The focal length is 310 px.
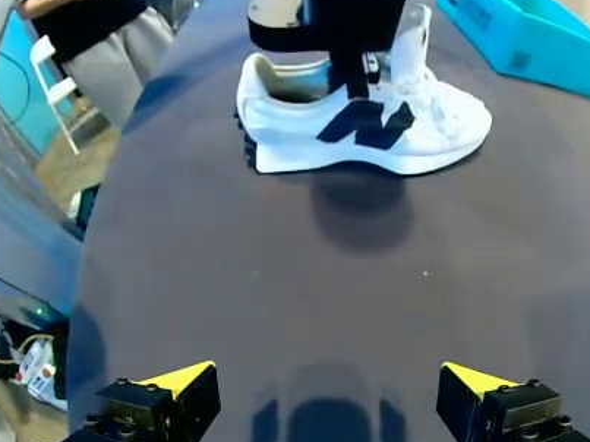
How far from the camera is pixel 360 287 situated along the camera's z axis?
0.267 m

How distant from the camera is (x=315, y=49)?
8.55 inches

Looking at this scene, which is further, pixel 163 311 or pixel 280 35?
pixel 163 311

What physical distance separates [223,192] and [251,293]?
0.124 metres

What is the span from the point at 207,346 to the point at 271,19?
0.280 meters

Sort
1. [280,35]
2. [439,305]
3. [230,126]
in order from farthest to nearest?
[230,126], [439,305], [280,35]

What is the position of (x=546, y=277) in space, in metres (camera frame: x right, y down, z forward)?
(0.267, 0.053, 0.244)

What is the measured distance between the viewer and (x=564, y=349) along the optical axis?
20.3 centimetres

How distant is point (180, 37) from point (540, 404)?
2.650 feet

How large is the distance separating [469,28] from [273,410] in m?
0.734

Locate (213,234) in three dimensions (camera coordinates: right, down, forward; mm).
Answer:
(-86, 13, 314)

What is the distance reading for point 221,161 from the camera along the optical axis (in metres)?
0.364

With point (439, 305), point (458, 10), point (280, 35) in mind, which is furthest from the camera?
point (458, 10)

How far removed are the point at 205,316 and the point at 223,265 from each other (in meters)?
0.053

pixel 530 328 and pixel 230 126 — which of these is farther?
pixel 230 126

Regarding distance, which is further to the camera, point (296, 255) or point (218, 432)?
point (296, 255)

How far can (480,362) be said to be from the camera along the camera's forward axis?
0.216 meters

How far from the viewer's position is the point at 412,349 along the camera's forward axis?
0.234 meters

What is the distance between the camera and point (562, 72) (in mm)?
378

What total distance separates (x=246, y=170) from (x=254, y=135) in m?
0.056

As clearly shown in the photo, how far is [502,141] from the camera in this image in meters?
0.342

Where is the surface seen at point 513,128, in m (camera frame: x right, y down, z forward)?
(0.311, -0.148, 0.354)

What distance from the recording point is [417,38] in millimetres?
221
